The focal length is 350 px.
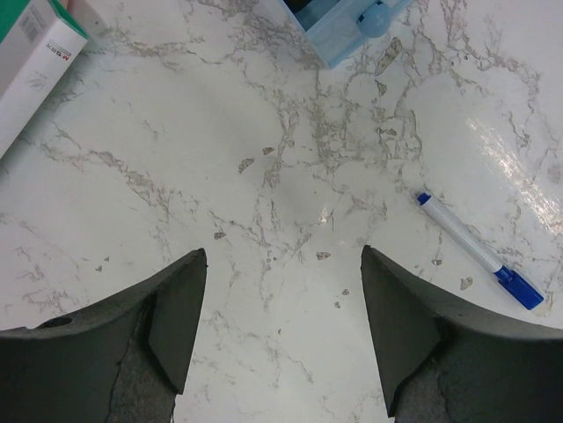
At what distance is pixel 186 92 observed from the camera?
0.270 m

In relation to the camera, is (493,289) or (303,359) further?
(303,359)

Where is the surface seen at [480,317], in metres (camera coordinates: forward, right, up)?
(0.075, 0.042, -0.023)

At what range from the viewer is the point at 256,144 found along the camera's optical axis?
0.264 m

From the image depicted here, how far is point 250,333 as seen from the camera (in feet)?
0.956

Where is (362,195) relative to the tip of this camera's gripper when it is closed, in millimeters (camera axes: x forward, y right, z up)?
(103, 57, 31)

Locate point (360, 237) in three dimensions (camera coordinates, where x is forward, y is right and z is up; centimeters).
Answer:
(25.8, 5.5, -1.8)

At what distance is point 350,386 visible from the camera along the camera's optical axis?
279 mm

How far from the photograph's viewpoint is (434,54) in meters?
0.228

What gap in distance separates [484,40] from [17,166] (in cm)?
39.7

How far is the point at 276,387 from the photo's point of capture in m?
0.294

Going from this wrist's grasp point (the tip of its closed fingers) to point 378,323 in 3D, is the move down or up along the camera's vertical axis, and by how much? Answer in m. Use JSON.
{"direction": "down", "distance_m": 0.020}

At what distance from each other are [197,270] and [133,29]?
0.234 metres

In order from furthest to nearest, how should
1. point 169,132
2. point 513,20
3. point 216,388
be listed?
point 216,388 → point 169,132 → point 513,20

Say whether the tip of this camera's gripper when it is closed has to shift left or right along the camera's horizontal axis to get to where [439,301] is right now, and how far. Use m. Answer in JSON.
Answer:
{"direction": "right", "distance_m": 0.040}

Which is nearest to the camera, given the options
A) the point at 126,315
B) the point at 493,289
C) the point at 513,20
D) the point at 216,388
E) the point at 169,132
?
the point at 126,315

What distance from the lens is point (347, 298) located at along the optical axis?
0.268 metres

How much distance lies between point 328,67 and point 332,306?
17.8 cm

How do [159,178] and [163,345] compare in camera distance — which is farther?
[159,178]

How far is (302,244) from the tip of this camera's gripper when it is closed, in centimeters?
12.0

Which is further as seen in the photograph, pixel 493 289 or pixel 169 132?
pixel 169 132

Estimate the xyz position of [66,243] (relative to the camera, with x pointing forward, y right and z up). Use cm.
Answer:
(32.0, -20.6, -2.9)

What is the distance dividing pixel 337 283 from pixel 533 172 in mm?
154

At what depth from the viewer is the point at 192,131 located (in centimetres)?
27.4

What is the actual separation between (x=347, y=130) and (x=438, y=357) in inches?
7.73

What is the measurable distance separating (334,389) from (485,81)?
25.5 centimetres

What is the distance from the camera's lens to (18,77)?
0.252 metres
